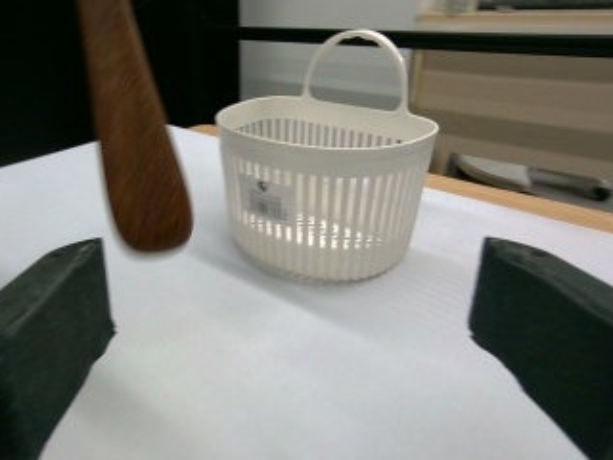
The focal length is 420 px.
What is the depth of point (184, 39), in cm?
136.4
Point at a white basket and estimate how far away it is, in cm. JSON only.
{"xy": [326, 160], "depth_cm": 24.9}
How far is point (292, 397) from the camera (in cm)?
21.3
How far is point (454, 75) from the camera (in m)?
1.299
